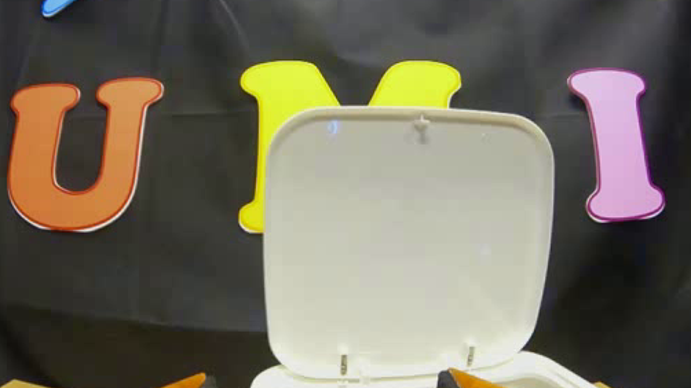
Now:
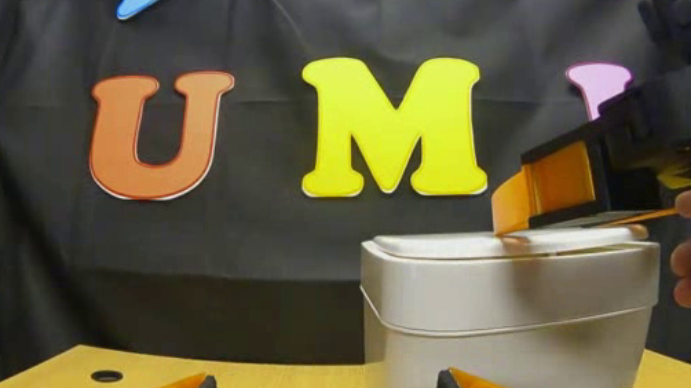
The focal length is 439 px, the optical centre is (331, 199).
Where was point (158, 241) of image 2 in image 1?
[80, 278]
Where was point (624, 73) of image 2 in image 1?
[636, 82]
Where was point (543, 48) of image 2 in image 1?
[539, 49]
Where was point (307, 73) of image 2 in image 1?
[247, 80]
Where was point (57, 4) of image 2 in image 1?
out of view
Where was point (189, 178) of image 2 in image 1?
[111, 205]
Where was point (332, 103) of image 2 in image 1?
[275, 117]
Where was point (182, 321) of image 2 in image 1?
[111, 366]
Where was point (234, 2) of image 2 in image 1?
out of view
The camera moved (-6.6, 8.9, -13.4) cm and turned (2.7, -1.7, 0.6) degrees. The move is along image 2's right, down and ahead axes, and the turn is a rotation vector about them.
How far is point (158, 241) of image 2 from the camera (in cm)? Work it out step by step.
Same point in image 1: (80, 278)
Lens distortion: too large to triangulate
Depth by eye: about 74.4 cm
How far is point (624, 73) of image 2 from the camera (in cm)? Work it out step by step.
Same point in image 1: (636, 82)
Lens distortion: too large to triangulate
Depth by eye: about 76.0 cm
